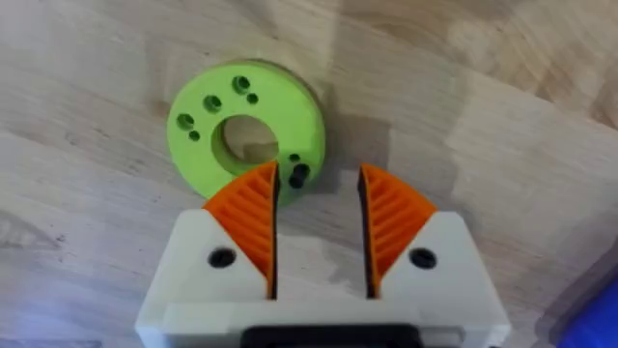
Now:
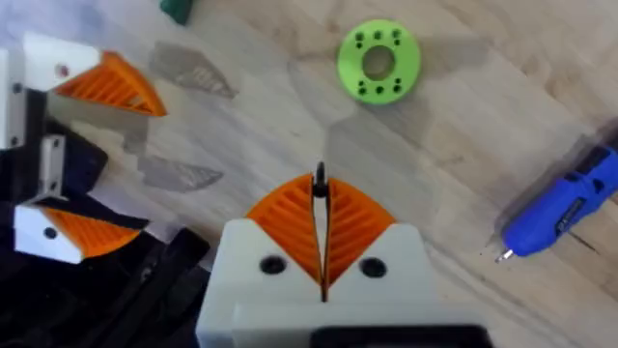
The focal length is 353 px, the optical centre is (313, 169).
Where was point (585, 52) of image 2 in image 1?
out of view
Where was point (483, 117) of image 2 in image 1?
[473, 186]
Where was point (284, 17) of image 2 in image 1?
[71, 114]
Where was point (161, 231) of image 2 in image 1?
out of view
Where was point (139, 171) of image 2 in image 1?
out of view
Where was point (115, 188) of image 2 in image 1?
out of view
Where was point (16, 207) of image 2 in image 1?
out of view
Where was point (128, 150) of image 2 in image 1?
out of view
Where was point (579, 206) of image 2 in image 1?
out of view
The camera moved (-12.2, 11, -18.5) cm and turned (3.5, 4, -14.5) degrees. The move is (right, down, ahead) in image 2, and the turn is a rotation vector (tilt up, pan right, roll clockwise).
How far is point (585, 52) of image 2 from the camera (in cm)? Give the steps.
In image 1: out of view, so can't triangulate
Depth ≈ 38.9 cm
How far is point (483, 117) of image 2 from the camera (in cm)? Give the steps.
In image 1: (473, 186)
Lens distortion: small
With the camera's turn undone = (473, 186) rotated by (-3.5, -4, 14.5) degrees = (434, 242)
Shift in y = 242 - 117 = 125 px
Pixels from centre = 242 - 169 = 73 px
Depth = (focal length * move down - pixels from centre * move ahead) / shift = (353 * 11 - 73 * (-18.5)) / 125 = (3883 - (-1350.5)) / 125 = 5233.5 / 125 = 41.9 cm
